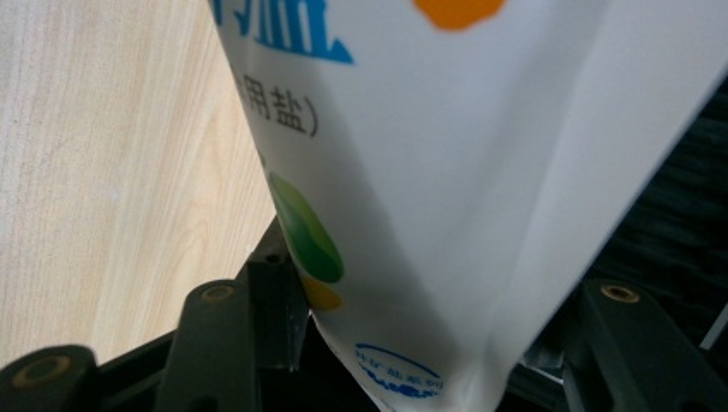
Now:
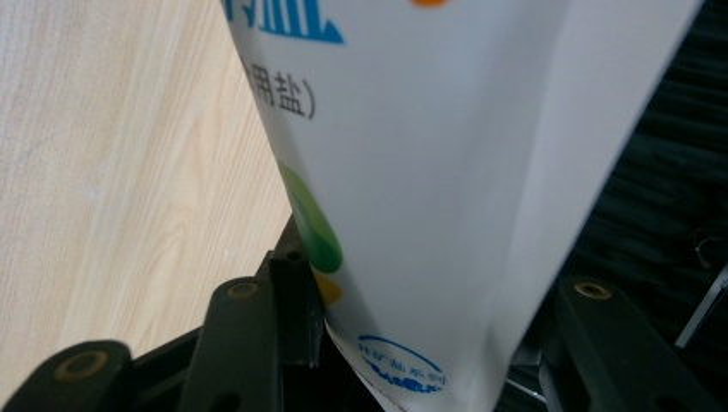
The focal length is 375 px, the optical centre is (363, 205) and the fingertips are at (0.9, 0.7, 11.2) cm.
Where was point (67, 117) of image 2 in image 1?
[86, 117]
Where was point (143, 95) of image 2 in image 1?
[159, 92]
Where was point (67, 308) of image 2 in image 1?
[97, 306]
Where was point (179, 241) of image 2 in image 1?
[201, 238]
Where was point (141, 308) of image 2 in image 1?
[168, 305]
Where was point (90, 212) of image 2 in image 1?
[113, 211]
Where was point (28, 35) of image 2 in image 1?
[43, 35]
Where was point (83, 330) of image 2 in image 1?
[113, 328]
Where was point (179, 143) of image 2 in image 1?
[197, 139]
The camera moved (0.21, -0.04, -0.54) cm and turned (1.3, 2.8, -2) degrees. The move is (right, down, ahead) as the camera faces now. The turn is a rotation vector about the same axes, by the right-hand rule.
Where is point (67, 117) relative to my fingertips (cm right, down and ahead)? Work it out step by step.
In image 1: (86, 117)
Lens distortion: small
With the camera's turn undone = (86, 117) rotated by (-1.3, -2.8, 2) degrees = (61, 113)
Shift in x = 61 - 67 = -6 px, too small to triangulate
Depth ~ 15.8 cm
Right of the camera ~ -12.6 cm
Down from the camera ~ -3.8 cm
From the fingertips = (right, down, depth) - fingertips = (-12.6, -3.8, 15.8) - (0.9, 0.7, 11.2) = (-13.5, -4.5, 4.6) cm
Is that point where the fingertips would close? no
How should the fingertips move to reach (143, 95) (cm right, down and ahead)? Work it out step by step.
In image 1: (159, 92)
Lens distortion: small
With the camera's turn undone = (159, 92) rotated by (-1.3, -2.8, 2) degrees = (140, 91)
Shift in y = 91 - 95 = -4 px, too small to triangulate
Depth ~ 18.7 cm
Right of the camera ~ -11.1 cm
Down from the camera ~ -5.6 cm
From the fingertips = (right, down, depth) - fingertips = (-11.1, -5.6, 18.7) - (0.9, 0.7, 11.2) = (-12.0, -6.3, 7.5) cm
Is that point where the fingertips would close? no
